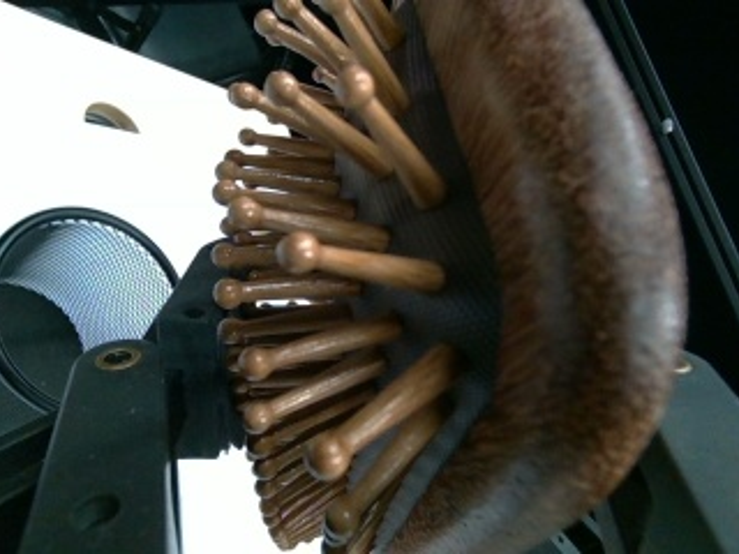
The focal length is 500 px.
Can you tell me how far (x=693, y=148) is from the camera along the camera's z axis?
0.95 metres

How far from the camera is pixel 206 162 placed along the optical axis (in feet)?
1.38

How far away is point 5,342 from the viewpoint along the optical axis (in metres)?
0.24

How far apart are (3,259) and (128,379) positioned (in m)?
0.14

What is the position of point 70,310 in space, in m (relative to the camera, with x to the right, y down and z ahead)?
(-0.168, 0.019, 0.267)

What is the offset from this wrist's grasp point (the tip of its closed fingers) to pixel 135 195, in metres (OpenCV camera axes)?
(-0.169, -0.061, 0.234)

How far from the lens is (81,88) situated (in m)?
0.36

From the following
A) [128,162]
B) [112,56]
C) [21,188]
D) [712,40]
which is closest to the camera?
[21,188]

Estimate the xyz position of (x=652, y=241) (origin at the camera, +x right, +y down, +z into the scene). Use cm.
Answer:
(2.6, -0.3, 4.8)

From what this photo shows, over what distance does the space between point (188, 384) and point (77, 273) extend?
7.69 inches

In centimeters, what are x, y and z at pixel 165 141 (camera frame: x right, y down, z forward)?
(-16.4, -10.8, 38.8)

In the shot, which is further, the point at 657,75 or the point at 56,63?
the point at 657,75

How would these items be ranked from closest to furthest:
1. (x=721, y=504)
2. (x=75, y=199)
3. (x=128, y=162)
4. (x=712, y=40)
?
1. (x=721, y=504)
2. (x=75, y=199)
3. (x=128, y=162)
4. (x=712, y=40)

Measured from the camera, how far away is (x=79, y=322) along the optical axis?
0.27 meters

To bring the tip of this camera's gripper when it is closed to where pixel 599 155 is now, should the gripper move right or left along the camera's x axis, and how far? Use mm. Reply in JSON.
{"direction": "right", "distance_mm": 21}

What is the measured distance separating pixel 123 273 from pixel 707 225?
102.5 centimetres

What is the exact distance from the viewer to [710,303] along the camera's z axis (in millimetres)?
952

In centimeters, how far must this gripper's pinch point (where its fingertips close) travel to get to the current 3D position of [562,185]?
6.5

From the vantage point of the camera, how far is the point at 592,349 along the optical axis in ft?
0.17

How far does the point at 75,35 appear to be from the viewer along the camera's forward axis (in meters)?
0.37

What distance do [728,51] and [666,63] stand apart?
89mm

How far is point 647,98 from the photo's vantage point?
3.207ft

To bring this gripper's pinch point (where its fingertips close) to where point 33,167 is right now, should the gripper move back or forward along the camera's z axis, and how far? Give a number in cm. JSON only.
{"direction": "forward", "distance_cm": 17.7}

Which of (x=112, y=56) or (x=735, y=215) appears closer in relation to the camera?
(x=112, y=56)

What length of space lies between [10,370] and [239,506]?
0.22 meters

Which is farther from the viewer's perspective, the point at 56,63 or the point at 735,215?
the point at 735,215
